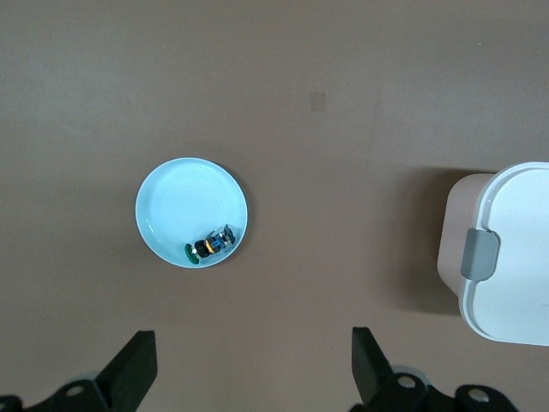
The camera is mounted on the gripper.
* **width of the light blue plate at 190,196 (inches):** 7.3
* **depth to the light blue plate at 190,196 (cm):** 55.7
